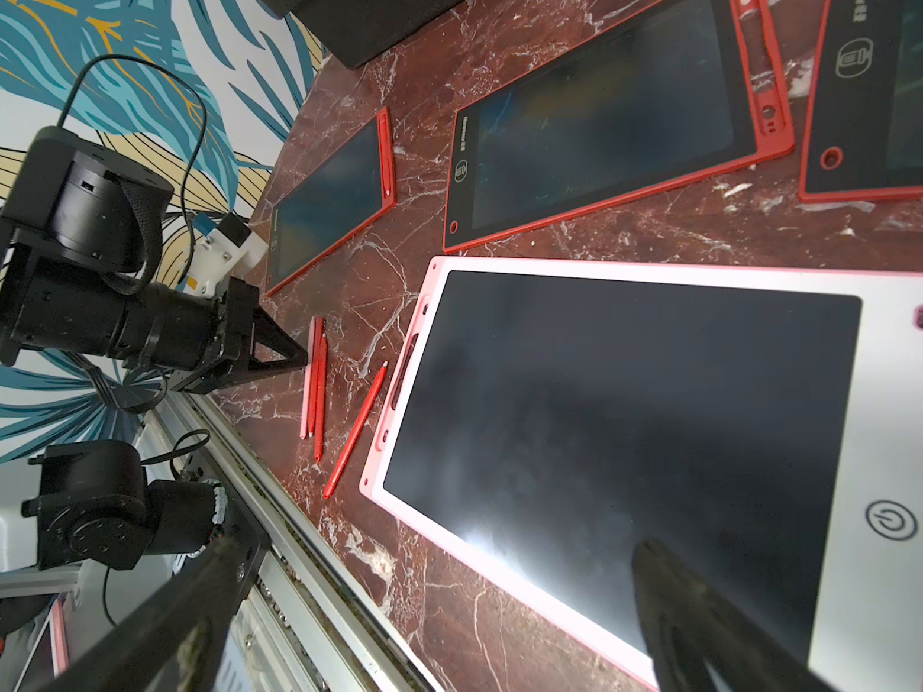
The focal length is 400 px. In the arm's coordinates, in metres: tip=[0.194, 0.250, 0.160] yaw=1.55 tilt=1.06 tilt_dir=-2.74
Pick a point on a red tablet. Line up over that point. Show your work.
Red tablet: at (660, 106)
Spot straight below the gripper: (605, 552)
Gap right in the image ~ 0.081 m
Gap up in the image ~ 0.239 m
Image right, in the arm's axes = (cos(yaw), sin(yaw)) = (cos(1.55), sin(1.55)) = (0.021, 1.000)
Image up, in the arm's axes = (-sin(yaw), cos(yaw)) = (-1.000, 0.021)
Move = gap right * image right + gap up * image up = 0.081 * (0.021, 1.000) + 0.239 * (-1.000, 0.021) = (-0.237, 0.086) m
New position = tip + move = (0.194, 0.250) + (-0.237, 0.086) = (-0.043, 0.336) m
Distance to move = sqrt((-0.237)**2 + 0.086**2) = 0.252 m
Lined up to begin with (within 0.02 m)? 0.252 >= 0.02, so no
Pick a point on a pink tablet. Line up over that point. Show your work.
Pink tablet: at (727, 412)
Spot straight below the gripper: (605, 552)
Gap right in the image ~ 0.066 m
Gap up in the image ~ 0.055 m
Image right, in the arm's axes = (cos(yaw), sin(yaw)) = (cos(1.55), sin(1.55)) = (0.021, 1.000)
Image up, in the arm's axes = (-sin(yaw), cos(yaw)) = (-1.000, 0.021)
Move = gap right * image right + gap up * image up = 0.066 * (0.021, 1.000) + 0.055 * (-1.000, 0.021) = (-0.054, 0.067) m
New position = tip + move = (0.194, 0.250) + (-0.054, 0.067) = (0.140, 0.317) m
Distance to move = sqrt((-0.054)**2 + 0.067**2) = 0.086 m
Lined up to begin with (within 0.02 m)? 0.086 >= 0.02, so no
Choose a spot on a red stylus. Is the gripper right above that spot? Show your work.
Red stylus: at (376, 387)
Spot straight below the gripper: (605, 552)
Gap right in the image ~ -0.164 m
Gap up in the image ~ 0.114 m
Image right, in the arm's axes = (cos(yaw), sin(yaw)) = (cos(1.55), sin(1.55)) = (0.021, 1.000)
Image up, in the arm's axes = (-sin(yaw), cos(yaw)) = (-1.000, 0.021)
Move = gap right * image right + gap up * image up = -0.164 * (0.021, 1.000) + 0.114 * (-1.000, 0.021) = (-0.117, -0.162) m
New position = tip + move = (0.194, 0.250) + (-0.117, -0.162) = (0.077, 0.088) m
Distance to move = sqrt((-0.117)**2 + (-0.162)**2) = 0.200 m
Lined up (within 0.02 m)? 0.200 >= 0.02, so no
